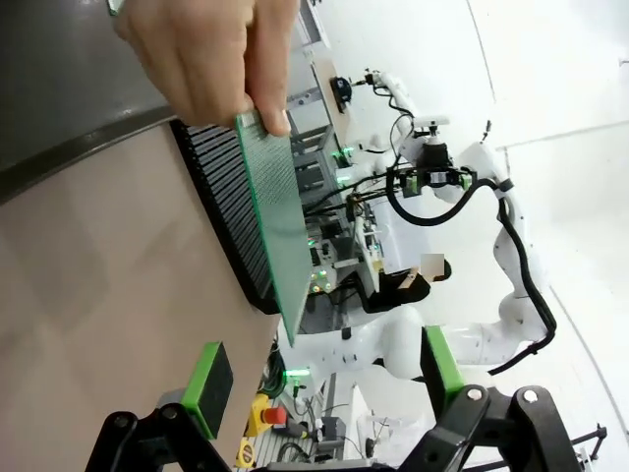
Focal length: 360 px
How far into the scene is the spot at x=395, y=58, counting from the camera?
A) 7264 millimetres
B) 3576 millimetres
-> B)
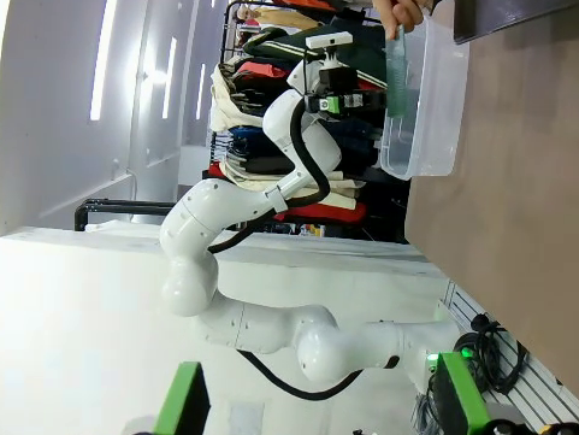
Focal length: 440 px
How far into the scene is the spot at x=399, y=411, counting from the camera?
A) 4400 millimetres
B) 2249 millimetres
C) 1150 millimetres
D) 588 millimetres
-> B)
